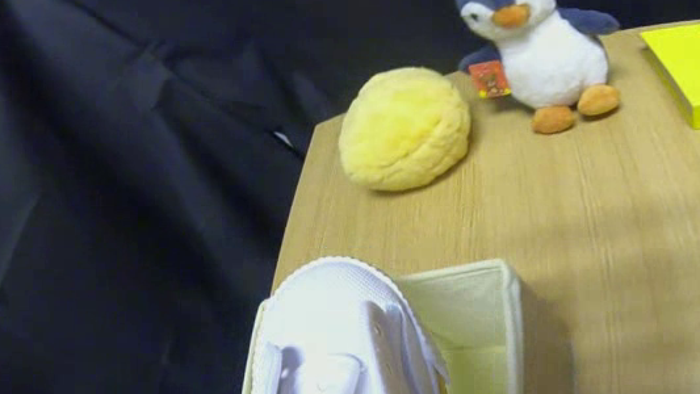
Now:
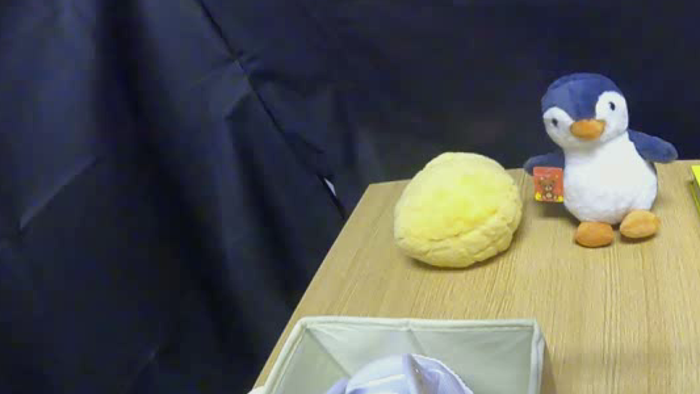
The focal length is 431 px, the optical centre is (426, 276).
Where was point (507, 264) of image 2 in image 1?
[470, 170]
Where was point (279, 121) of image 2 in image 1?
[207, 92]
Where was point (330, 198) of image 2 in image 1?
[286, 150]
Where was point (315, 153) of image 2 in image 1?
[256, 110]
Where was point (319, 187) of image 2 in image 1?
[271, 142]
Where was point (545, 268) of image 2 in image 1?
[510, 165]
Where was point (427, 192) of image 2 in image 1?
[363, 120]
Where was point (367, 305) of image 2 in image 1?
[340, 248]
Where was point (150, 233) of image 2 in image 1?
[121, 239]
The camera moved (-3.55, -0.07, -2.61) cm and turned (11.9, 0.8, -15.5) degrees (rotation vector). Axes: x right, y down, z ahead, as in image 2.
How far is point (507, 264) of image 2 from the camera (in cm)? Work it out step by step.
Match in image 1: (470, 170)
Lens distortion: too large to triangulate
Estimated depth ≈ 55.0 cm
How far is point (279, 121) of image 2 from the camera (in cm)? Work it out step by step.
Match in image 1: (207, 92)
Lens distortion: too large to triangulate
Estimated depth ≈ 87.6 cm
